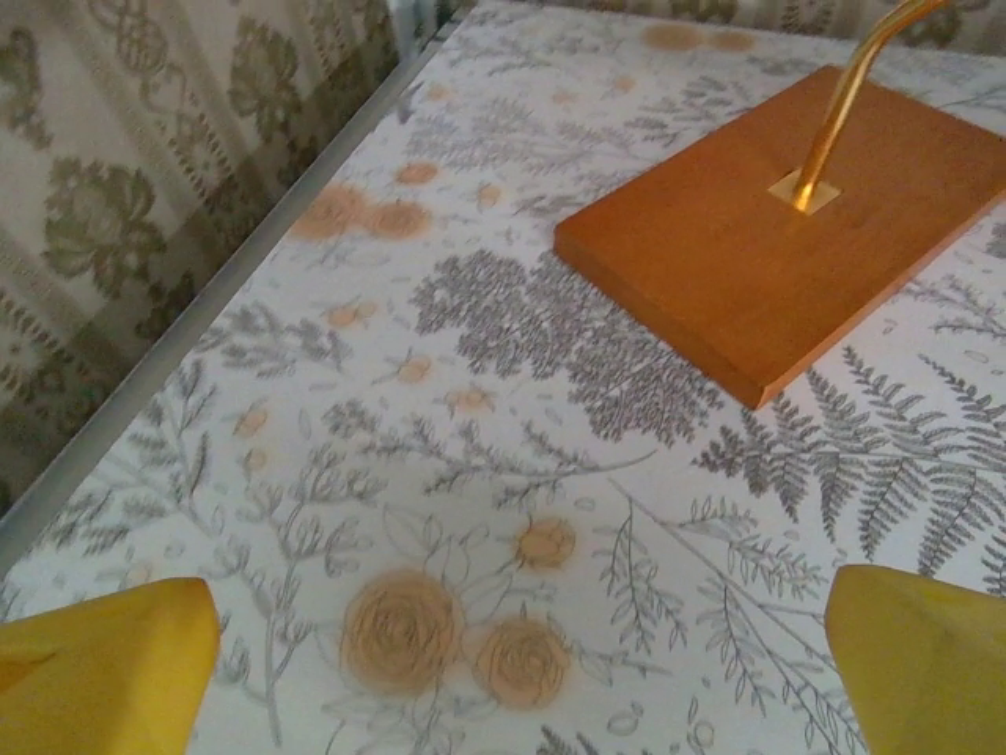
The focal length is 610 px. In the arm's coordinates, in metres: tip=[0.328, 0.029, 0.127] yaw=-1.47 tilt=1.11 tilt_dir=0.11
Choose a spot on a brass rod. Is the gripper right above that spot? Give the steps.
Brass rod: pixel (805, 192)
Going straight down, the gripper lands at: (530, 722)
Gap right in the image ≈ 0.134 m
Gap up in the image ≈ 0.211 m
Image right, in the arm's axes = (cos(yaw), sin(yaw)) = (cos(-1.47), sin(-1.47)) = (0.101, -0.995)
Image up, in the arm's axes = (-sin(yaw), cos(yaw)) = (0.995, 0.101)
Move = gap right × image right + gap up × image up = 0.134 × (0.101, -0.995) + 0.211 × (0.995, 0.101) = (0.223, -0.112) m
Target = tip + move = (0.328, 0.029) + (0.223, -0.112) = (0.551, -0.083) m
Distance to move = √(0.223² + (-0.112)²) = 0.250 m
Lined up (within 0.02 m)? 0.250 ≥ 0.02, so no
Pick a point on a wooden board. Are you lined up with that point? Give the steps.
Wooden board: pixel (752, 283)
Going straight down, the gripper lands at: (530, 722)
Gap right in the image ≈ 0.097 m
Gap up in the image ≈ 0.158 m
Image right, in the arm's axes = (cos(yaw), sin(yaw)) = (cos(-1.47), sin(-1.47)) = (0.101, -0.995)
Image up, in the arm's axes = (-sin(yaw), cos(yaw)) = (0.995, 0.101)
Move = gap right × image right + gap up × image up = 0.097 × (0.101, -0.995) + 0.158 × (0.995, 0.101) = (0.167, -0.081) m
Target = tip + move = (0.328, 0.029) + (0.167, -0.081) = (0.495, -0.052) m
Distance to move = √(0.167² + (-0.081)²) = 0.186 m
Lined up (within 0.02 m)? 0.186 ≥ 0.02, so no
